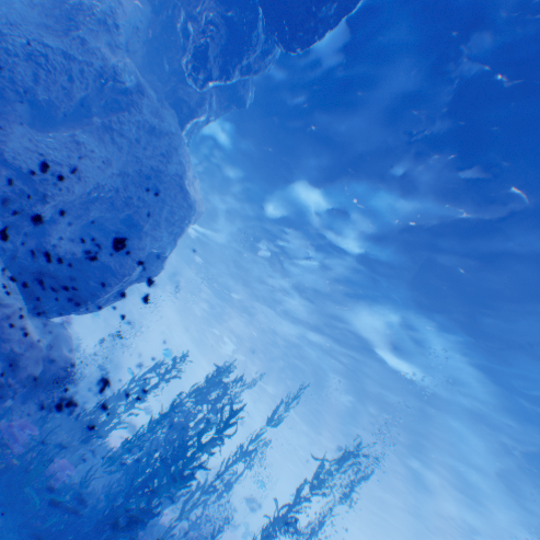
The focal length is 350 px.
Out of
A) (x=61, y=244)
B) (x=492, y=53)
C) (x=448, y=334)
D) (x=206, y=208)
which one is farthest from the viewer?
(x=206, y=208)

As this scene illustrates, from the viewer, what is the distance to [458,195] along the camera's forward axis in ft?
31.2

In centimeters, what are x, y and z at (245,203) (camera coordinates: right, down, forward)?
(-117, -310, 1706)

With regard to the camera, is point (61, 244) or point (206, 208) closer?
point (61, 244)

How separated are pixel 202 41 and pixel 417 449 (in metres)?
20.5

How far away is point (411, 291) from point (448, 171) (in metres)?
4.60

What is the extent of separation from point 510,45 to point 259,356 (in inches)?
983

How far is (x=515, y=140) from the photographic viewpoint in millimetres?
7988

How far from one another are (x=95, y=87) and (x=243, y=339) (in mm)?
22109

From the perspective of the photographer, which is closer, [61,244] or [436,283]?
[61,244]

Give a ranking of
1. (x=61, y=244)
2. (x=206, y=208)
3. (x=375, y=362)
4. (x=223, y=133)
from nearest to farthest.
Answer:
(x=61, y=244) → (x=223, y=133) → (x=375, y=362) → (x=206, y=208)

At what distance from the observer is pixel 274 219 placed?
16125 millimetres

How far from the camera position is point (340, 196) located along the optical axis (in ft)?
41.1

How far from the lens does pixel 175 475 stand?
8285 millimetres

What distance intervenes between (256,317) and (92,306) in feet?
42.2

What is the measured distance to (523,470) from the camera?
527 inches

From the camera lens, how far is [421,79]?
8.71 meters

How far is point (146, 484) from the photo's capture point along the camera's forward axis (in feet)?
27.1

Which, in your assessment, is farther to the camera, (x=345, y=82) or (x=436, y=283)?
(x=436, y=283)

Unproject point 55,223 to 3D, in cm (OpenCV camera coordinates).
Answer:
(-615, -127, 1007)

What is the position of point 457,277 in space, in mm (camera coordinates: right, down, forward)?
(5718, 288, 10854)

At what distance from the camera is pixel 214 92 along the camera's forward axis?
11.9 m

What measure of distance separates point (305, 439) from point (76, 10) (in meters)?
34.2
